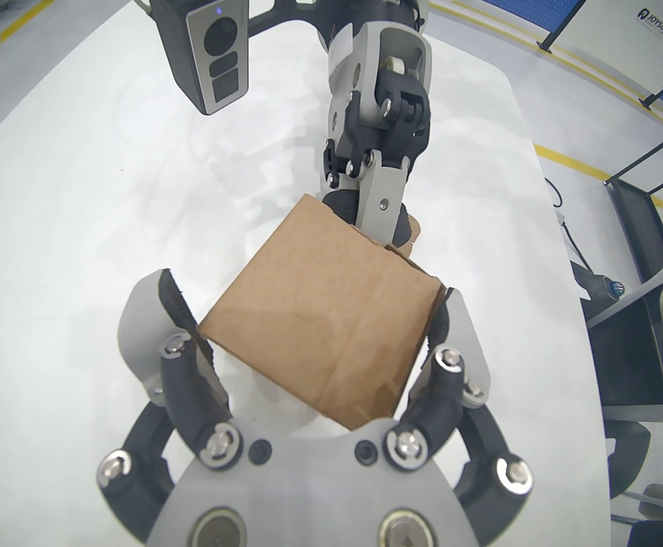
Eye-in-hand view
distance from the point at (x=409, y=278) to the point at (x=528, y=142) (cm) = 41
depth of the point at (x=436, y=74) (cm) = 36
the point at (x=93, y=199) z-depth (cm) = 18
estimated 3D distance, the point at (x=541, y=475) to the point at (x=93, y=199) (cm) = 41
